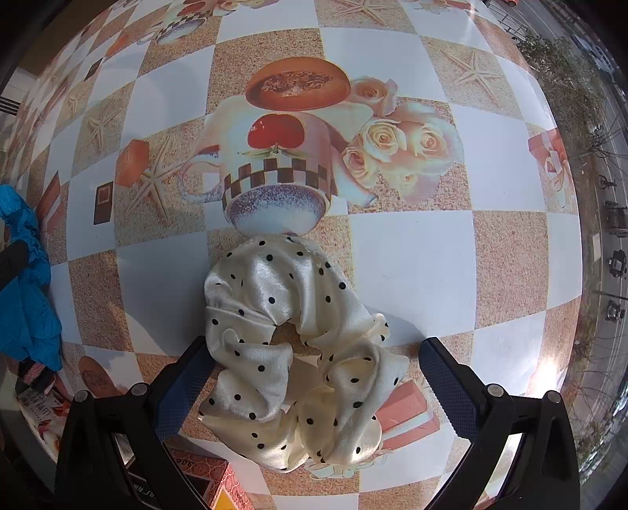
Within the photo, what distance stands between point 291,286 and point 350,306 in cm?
2.2

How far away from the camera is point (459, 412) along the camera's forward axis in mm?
64

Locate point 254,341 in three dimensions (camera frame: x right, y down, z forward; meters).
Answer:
(-0.023, 0.027, 0.085)

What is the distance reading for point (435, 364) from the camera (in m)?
0.089

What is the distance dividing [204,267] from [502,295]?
0.156 meters

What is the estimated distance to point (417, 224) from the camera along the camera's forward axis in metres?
0.103

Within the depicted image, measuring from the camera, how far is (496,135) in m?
0.097

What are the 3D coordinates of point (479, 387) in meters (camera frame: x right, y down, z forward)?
(0.057, 0.042, 0.063)

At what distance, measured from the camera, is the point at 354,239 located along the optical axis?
104 mm

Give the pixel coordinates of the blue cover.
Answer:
(26,283)

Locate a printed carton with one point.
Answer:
(204, 482)

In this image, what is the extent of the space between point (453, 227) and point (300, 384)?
106 mm

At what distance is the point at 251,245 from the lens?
0.303ft

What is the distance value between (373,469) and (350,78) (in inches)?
9.22

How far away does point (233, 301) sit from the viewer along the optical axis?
86mm

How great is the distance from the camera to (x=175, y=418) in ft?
0.210
